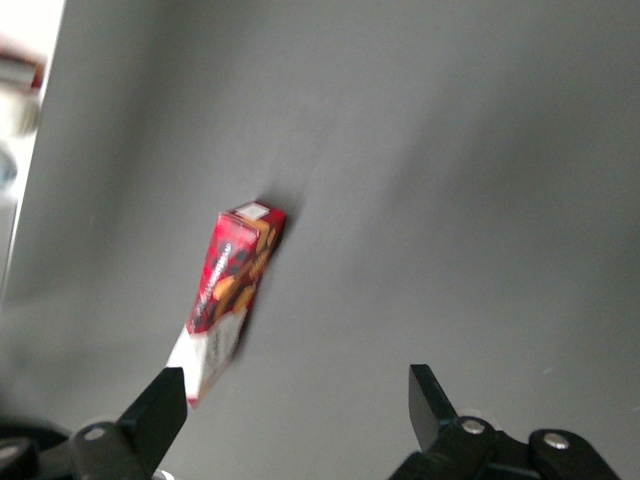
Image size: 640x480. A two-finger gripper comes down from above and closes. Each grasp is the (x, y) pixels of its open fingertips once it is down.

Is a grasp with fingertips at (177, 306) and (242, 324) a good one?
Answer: Yes

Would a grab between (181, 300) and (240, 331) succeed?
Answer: Yes

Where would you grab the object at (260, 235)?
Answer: [[178, 300], [252, 308]]

